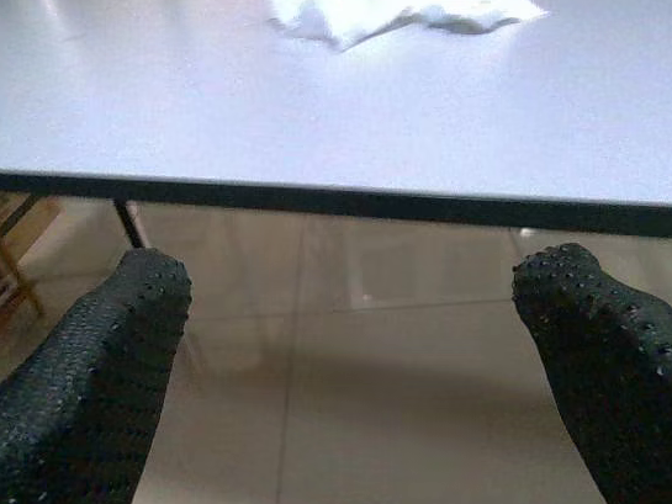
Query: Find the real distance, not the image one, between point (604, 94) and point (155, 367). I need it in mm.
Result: 248 millimeters
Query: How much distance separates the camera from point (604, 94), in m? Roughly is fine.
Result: 0.24 meters
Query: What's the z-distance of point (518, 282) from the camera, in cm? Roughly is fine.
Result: 10 centimeters
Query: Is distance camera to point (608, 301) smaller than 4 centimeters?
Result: No
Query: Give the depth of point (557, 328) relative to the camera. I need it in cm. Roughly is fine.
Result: 9 centimeters
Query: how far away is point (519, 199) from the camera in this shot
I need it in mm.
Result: 190 millimeters
